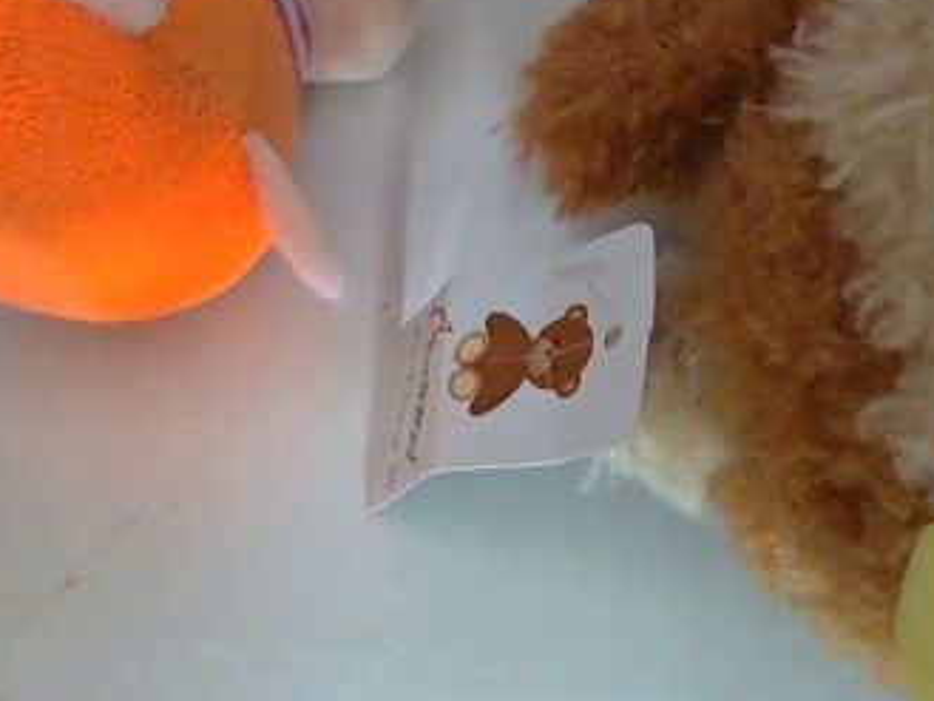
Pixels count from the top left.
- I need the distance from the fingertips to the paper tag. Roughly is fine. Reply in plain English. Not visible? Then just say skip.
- It measures 58 millimeters.
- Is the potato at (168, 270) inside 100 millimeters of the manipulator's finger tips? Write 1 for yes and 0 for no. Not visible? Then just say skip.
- skip
